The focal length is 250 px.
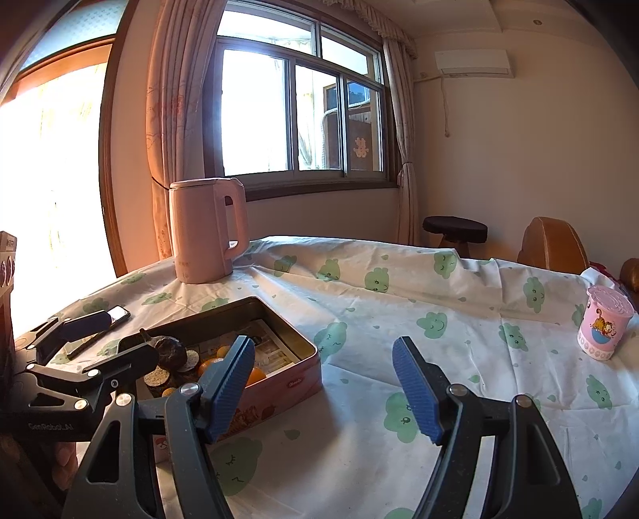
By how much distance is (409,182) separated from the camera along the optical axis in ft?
7.014

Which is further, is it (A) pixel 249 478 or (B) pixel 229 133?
(B) pixel 229 133

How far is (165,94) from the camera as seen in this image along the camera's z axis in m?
0.678

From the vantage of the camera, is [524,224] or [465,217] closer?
[524,224]

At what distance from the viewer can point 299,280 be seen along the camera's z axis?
1.466ft

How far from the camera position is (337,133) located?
1733 mm

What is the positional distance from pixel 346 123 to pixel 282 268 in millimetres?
1702

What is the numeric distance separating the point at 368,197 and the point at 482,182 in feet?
3.838

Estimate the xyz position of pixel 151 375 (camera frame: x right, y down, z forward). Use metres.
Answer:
(-0.175, 0.103, 0.192)

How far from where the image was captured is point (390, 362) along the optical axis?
9.97 inches

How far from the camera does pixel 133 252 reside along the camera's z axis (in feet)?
2.937

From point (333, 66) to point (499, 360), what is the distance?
6.892ft

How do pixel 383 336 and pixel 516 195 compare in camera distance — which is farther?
pixel 516 195

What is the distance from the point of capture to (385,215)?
7.216 feet

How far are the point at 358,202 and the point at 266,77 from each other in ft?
3.919

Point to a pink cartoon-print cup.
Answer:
(605,327)

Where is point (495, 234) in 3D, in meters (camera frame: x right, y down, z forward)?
(1.671, -0.395, 1.911)

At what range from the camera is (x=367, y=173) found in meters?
2.031
